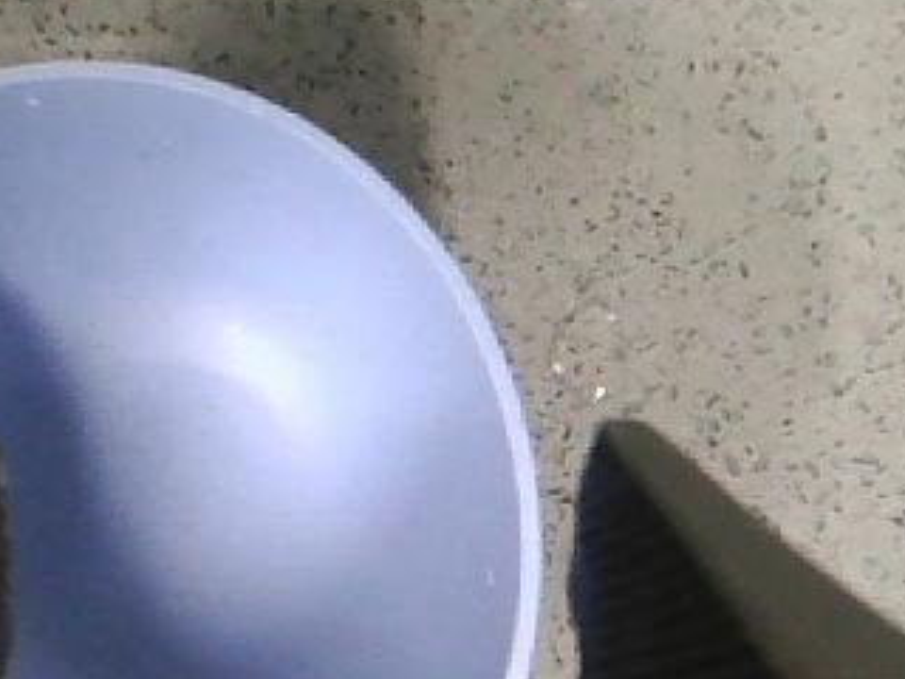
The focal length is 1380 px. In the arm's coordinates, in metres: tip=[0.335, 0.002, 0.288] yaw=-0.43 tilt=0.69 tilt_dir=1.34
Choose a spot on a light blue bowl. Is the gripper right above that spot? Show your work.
Light blue bowl: at (117, 273)
Going straight down, the gripper lands at: (427, 566)
Offset right in the image ≈ -0.062 m
Offset up in the image ≈ 0.060 m
Image right, in the arm's axes = (cos(yaw), sin(yaw)) = (cos(-0.43), sin(-0.43)) = (0.909, -0.417)
Image up, in the arm's axes = (-sin(yaw), cos(yaw)) = (0.417, 0.909)
Move = offset right × image right + offset up × image up = -0.062 × (0.909, -0.417) + 0.060 × (0.417, 0.909) = (-0.031, 0.080) m
New position = tip + move = (0.335, 0.002) + (-0.031, 0.080) = (0.304, 0.082) m
Length of the move = √((-0.031)² + 0.080²) = 0.086 m
Lined up (within 0.02 m)? 0.086 ≥ 0.02, so no
